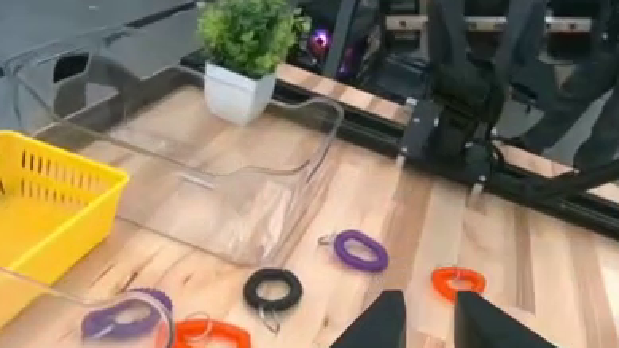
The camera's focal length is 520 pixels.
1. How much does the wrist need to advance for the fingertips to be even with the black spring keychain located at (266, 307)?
About 28.0 cm
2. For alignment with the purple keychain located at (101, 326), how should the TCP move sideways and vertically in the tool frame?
Left by 21.6 cm / down by 13.8 cm
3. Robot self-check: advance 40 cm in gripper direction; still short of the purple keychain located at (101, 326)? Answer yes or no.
No
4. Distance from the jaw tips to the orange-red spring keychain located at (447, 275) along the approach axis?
About 38.9 cm
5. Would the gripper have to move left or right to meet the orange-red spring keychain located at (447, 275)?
Right
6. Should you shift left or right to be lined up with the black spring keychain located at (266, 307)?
Left
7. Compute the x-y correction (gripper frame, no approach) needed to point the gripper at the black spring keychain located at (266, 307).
Left by 10.9 cm / down by 15.1 cm
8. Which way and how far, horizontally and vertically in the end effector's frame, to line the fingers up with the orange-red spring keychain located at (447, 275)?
Right by 5.3 cm / down by 17.4 cm
